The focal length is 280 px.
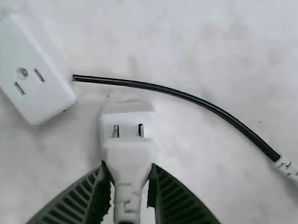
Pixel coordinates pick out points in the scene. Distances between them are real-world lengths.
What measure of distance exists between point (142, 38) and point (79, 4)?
0.114 feet

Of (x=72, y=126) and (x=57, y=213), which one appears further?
(x=72, y=126)

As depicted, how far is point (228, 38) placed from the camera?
14.5cm

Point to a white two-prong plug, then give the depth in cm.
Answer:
[126,132], 14.7 cm

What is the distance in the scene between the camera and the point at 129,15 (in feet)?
0.45

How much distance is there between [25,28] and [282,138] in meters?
0.15

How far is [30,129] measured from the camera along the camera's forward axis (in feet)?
0.51

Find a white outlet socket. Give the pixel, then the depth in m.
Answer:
(22, 77), 0.129 m

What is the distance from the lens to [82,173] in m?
0.17

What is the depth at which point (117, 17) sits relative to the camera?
138 mm

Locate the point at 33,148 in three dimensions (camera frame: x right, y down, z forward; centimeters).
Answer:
(-6.7, 2.1, 15.8)

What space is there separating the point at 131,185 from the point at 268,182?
0.325 ft

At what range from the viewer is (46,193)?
169mm

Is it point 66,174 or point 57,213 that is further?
point 66,174

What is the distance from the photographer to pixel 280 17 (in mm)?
142

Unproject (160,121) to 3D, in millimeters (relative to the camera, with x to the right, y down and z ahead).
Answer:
(6, 5, 155)

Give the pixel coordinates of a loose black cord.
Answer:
(183,95)

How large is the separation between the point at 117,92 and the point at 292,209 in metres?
0.13

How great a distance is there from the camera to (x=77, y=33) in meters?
0.14
